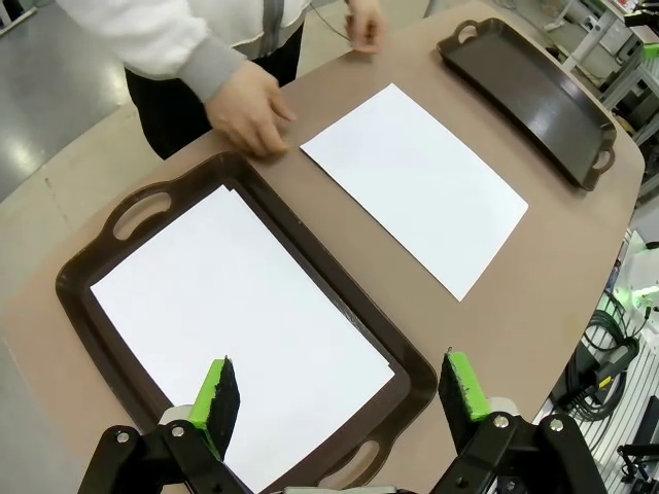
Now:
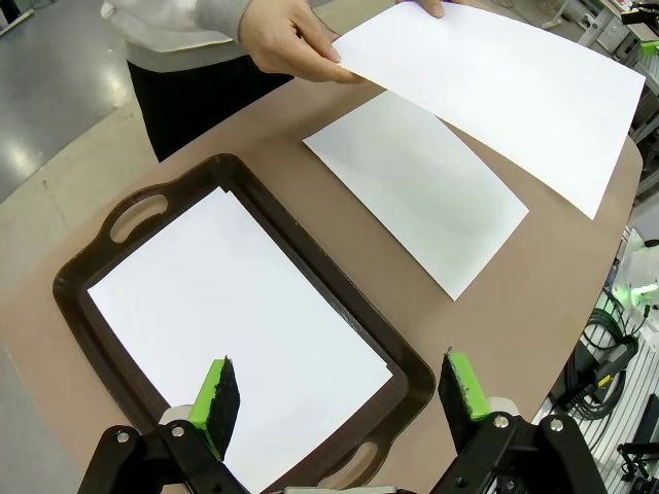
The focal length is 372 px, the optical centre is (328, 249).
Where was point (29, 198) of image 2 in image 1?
[31, 195]
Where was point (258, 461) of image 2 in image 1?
[260, 459]
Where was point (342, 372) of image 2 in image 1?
[344, 370]
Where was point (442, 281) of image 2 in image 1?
[445, 281]
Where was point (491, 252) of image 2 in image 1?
[493, 252]
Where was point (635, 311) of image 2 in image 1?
[636, 313]
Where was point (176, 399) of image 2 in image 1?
[178, 397]
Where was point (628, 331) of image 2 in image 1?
[629, 333]
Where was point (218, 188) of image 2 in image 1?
[222, 187]
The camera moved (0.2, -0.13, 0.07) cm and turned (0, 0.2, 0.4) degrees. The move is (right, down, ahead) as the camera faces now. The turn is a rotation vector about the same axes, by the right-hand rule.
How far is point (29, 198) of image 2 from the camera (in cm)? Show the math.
Match in image 1: (31, 195)
Lens distortion: too large to triangulate
Estimated depth ≈ 126.7 cm
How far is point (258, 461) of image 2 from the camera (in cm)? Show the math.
Match in image 1: (260, 459)
Lens distortion: too large to triangulate
Estimated depth ≈ 35.1 cm
